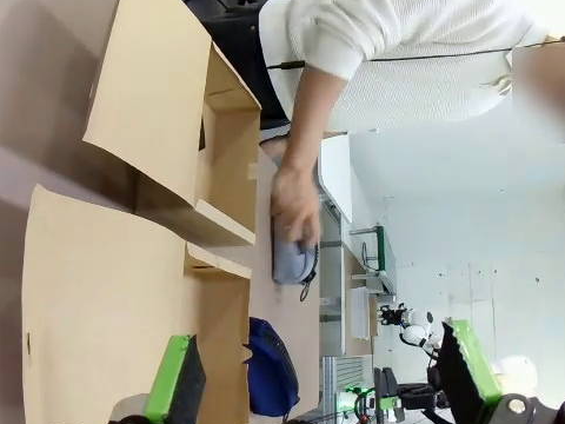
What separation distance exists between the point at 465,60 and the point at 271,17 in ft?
1.30

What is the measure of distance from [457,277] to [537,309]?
2.689 feet

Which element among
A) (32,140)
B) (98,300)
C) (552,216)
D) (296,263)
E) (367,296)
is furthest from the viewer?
(552,216)

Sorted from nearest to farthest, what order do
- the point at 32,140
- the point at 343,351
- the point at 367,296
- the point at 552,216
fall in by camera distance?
1. the point at 32,140
2. the point at 343,351
3. the point at 367,296
4. the point at 552,216

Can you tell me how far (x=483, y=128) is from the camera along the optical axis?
307.8 cm

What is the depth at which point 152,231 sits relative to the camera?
15.46 inches

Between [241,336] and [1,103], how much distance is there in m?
0.43

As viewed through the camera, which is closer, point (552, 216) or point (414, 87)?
point (414, 87)

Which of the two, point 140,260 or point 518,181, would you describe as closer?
point 140,260

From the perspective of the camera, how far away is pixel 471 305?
3.46 metres

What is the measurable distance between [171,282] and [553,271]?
396.4 centimetres

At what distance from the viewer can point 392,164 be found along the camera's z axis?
11.799 ft

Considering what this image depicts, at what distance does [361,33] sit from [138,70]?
0.48 m

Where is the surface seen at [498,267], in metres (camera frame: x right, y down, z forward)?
(1.967, 0.499, 3.530)

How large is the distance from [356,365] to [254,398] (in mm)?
1743

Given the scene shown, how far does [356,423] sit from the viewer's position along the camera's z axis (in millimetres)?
1972

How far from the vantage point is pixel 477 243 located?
3671 millimetres

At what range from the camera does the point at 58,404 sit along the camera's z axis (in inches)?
9.98

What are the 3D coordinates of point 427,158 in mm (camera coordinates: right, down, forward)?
(1229, -462, 3465)

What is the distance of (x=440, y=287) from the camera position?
3605mm

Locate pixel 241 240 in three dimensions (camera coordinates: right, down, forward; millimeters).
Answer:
(-57, 40, 600)

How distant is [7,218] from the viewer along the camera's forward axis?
323mm

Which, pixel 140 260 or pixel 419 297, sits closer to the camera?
pixel 140 260
